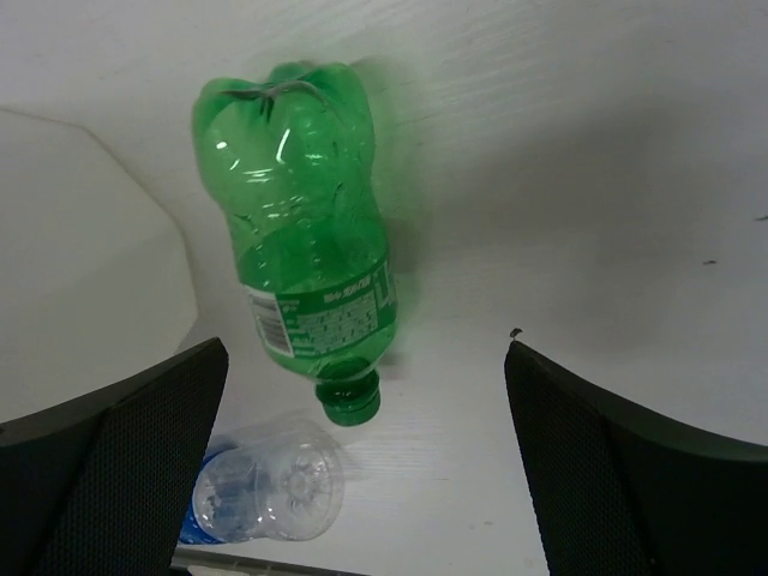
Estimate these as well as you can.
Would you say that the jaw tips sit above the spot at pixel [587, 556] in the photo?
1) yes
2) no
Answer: 1) yes
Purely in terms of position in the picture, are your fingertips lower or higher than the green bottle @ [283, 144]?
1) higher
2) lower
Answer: 2) lower
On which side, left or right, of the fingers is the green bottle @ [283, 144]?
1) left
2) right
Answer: 1) left
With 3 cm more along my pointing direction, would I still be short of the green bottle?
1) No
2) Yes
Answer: 2) Yes
